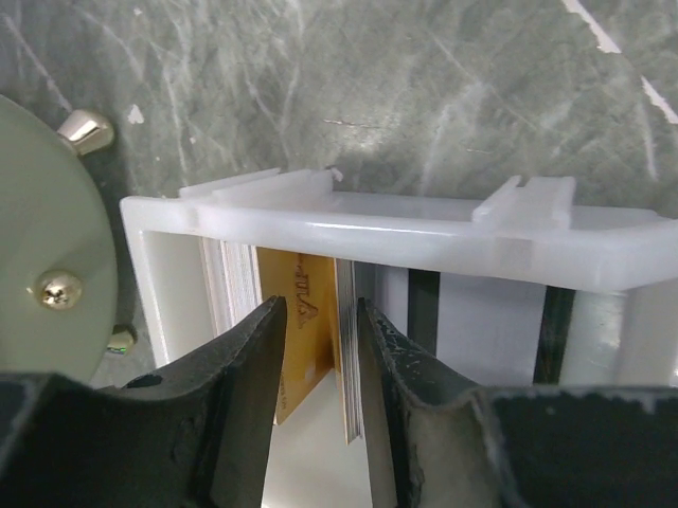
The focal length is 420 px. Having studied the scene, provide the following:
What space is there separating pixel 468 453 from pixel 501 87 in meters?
0.14

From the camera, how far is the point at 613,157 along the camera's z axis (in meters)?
0.13

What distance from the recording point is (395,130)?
16.5cm

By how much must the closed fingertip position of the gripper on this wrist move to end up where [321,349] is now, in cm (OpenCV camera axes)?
(-0.9, 2.4, 4.1)

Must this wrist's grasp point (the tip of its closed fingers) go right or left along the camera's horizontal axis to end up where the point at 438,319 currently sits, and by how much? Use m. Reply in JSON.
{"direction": "right", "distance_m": 0.041}

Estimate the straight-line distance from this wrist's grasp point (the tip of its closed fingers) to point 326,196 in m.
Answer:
0.05

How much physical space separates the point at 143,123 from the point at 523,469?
0.848 feet

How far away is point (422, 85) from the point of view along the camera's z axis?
15.4 centimetres

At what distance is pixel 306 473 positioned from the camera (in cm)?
15.9

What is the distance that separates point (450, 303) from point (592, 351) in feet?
0.18

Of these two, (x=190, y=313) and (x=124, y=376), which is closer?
(x=190, y=313)

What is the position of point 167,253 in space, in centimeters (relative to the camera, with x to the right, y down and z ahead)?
(-6.0, -0.1, 14.6)

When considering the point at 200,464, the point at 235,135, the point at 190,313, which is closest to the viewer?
the point at 200,464

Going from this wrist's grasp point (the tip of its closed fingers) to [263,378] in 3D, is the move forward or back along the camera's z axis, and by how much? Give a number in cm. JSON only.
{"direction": "back", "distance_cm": 3.8}

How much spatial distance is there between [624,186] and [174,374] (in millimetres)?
142

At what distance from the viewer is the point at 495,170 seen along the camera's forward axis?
15.0cm

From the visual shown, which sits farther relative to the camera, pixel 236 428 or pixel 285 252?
pixel 285 252

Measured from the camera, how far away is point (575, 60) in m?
0.13

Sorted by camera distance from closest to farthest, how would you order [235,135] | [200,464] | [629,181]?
[200,464], [629,181], [235,135]

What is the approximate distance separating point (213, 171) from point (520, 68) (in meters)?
0.15

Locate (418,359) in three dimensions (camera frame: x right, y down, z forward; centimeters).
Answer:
(1.8, 2.2, 9.0)

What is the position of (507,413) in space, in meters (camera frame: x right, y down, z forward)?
(0.013, 0.012, 0.032)

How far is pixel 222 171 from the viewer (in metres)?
0.22

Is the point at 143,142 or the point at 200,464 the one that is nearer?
the point at 200,464

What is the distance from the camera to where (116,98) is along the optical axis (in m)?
0.24

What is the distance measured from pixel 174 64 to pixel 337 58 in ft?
0.32

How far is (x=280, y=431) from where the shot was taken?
0.572ft
